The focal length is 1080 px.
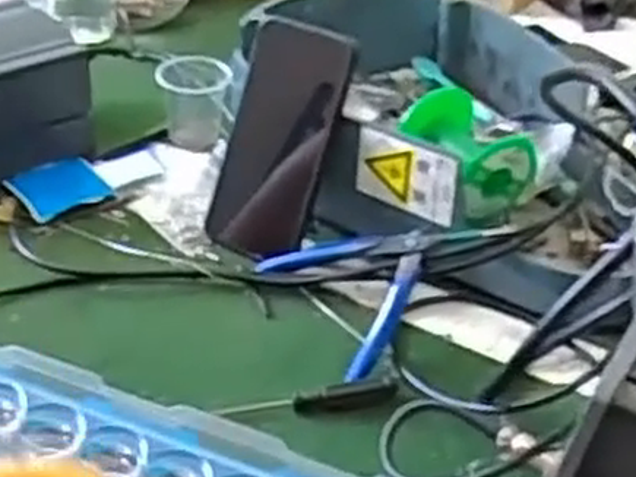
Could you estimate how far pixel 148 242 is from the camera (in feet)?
2.480

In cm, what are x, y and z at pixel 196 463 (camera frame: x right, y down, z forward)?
(-6.3, 11.6, 55.6)

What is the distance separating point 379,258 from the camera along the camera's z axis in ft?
2.388

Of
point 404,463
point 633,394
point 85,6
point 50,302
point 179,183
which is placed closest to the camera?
point 633,394

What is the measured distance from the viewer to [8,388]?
0.597 meters

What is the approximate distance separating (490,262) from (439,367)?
83 mm

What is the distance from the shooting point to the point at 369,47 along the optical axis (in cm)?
92.1

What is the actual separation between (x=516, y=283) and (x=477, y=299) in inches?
1.26

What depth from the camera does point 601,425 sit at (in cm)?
44.5

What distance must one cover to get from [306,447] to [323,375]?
0.180 feet

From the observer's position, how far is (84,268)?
722 mm

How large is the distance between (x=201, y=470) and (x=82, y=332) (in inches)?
6.28

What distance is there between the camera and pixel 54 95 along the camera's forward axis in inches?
31.70

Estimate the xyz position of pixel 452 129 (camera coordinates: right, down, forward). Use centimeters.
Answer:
(9.3, -7.6, 76.1)

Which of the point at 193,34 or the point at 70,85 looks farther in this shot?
the point at 193,34

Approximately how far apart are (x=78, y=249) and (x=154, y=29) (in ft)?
1.180

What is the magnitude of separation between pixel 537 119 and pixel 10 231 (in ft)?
1.311

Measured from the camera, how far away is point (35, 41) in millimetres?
810

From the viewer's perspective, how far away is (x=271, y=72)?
73.0 centimetres

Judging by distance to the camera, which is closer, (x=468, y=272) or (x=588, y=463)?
(x=588, y=463)

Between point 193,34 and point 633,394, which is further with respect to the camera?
point 193,34

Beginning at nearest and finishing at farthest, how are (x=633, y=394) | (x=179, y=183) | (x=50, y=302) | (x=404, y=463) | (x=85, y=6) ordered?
(x=633, y=394) < (x=404, y=463) < (x=50, y=302) < (x=179, y=183) < (x=85, y=6)

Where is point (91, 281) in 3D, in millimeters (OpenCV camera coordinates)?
(-151, 29, 712)
